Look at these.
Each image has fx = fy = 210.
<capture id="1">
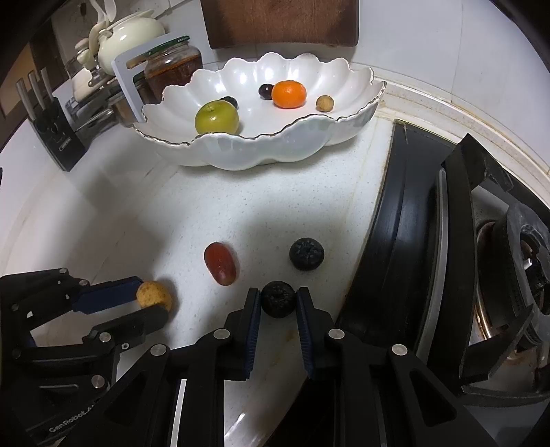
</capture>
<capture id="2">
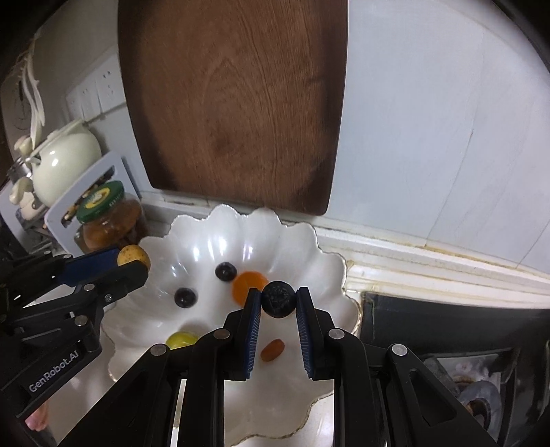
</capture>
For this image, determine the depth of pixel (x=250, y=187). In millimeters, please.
roughly 232 millimeters
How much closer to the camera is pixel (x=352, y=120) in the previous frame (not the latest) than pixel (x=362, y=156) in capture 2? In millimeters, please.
68 millimeters
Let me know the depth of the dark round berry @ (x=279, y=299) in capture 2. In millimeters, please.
roughly 114 millimeters
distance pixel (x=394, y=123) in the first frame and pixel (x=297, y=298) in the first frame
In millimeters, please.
roughly 259 millimeters
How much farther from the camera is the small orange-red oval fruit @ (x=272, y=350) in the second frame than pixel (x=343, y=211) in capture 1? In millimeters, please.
42 millimeters
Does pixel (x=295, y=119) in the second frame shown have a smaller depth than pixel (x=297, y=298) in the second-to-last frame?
no
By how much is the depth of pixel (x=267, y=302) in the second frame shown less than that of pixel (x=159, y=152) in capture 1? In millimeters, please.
37 millimeters
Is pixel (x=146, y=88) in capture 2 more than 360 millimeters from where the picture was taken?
no
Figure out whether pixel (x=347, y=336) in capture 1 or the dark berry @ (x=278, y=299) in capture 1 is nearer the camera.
pixel (x=347, y=336) in capture 1
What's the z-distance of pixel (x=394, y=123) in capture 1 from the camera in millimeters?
roughly 223 millimeters
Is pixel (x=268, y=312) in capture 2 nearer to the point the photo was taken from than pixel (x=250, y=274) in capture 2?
yes
